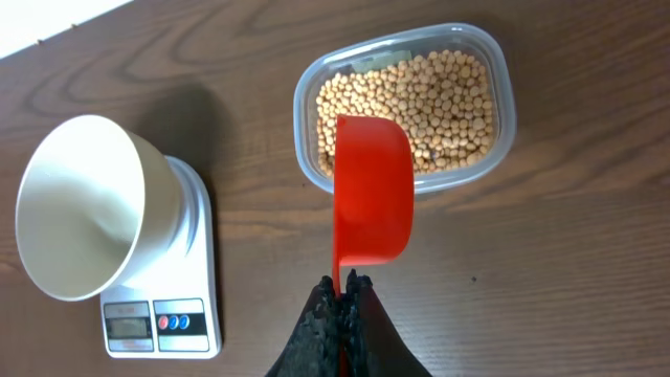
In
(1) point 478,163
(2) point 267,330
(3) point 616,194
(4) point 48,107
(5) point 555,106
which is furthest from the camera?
(4) point 48,107

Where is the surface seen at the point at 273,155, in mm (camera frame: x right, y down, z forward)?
(-61, -33, 360)

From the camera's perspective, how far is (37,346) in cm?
44.2

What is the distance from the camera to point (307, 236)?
336 mm

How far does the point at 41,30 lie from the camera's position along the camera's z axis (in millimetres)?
505

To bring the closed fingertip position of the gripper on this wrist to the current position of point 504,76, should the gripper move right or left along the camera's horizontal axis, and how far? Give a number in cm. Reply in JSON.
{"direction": "right", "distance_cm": 11.7}

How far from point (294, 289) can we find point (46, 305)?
0.364 m

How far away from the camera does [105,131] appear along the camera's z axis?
1.047ft

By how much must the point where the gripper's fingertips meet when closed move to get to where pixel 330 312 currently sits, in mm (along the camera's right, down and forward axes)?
(0, -6, -16)

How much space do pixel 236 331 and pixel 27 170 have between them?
26.1 cm

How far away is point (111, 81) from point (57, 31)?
15.7 centimetres

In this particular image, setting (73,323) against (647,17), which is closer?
(647,17)

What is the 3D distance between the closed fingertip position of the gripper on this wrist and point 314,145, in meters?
0.195

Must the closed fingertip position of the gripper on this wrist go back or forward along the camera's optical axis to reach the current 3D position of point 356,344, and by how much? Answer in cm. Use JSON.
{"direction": "back", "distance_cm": 3.0}

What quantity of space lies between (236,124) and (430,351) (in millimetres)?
300

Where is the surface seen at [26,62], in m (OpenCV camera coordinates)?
(-0.481, -0.196, 0.532)

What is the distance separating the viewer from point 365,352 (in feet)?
0.199

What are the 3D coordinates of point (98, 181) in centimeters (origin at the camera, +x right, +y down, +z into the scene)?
(-25.7, -0.6, 37.3)

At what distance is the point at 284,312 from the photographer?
334 millimetres

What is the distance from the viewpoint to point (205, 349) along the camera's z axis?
0.341 meters

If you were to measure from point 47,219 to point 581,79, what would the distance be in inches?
20.30

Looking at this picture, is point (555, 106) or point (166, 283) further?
point (166, 283)

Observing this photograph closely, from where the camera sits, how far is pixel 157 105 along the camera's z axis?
42.6cm

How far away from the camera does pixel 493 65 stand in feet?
0.777

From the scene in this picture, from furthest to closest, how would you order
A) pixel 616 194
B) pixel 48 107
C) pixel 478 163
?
1. pixel 48 107
2. pixel 616 194
3. pixel 478 163

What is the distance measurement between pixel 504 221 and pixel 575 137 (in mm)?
87

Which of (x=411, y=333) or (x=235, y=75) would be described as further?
(x=235, y=75)
